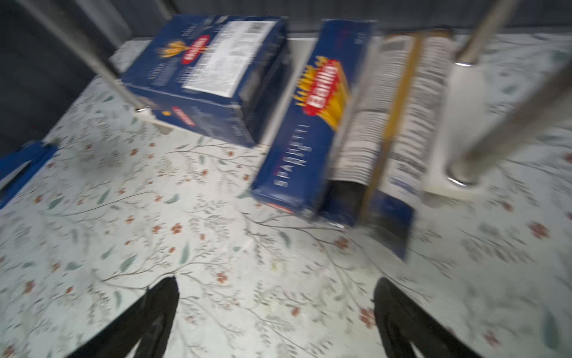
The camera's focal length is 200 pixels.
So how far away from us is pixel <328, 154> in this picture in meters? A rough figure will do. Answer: 0.20 m
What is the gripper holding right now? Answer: Nothing, it's empty.
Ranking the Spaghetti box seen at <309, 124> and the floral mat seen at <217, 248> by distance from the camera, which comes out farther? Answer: the floral mat
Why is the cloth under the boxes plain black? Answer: It isn't; it's white with flowers.
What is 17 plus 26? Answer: It's 43.
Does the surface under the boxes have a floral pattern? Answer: Yes, it has small flowers and leaves on it.
